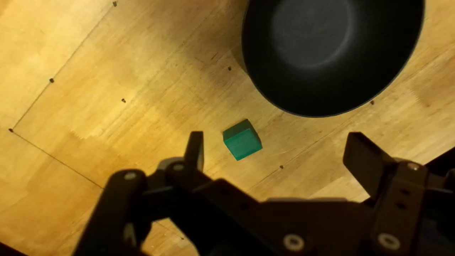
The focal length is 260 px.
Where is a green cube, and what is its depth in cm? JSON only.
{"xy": [240, 138], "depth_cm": 36.0}
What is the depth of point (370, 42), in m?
0.309
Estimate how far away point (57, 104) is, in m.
0.355
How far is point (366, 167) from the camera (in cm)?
13.7
